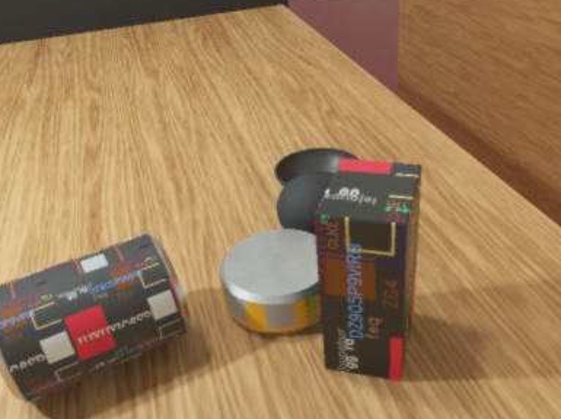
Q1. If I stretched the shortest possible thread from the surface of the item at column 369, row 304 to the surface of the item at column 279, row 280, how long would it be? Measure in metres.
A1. 0.006

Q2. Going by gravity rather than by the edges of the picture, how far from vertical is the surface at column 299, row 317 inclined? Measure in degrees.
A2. 0

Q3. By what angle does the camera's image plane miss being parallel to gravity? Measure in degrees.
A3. 32

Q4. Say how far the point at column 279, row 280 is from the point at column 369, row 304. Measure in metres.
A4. 0.085

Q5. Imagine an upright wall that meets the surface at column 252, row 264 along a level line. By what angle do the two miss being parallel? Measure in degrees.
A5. 90

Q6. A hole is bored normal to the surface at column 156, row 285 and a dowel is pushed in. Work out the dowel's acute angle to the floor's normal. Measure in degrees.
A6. 50

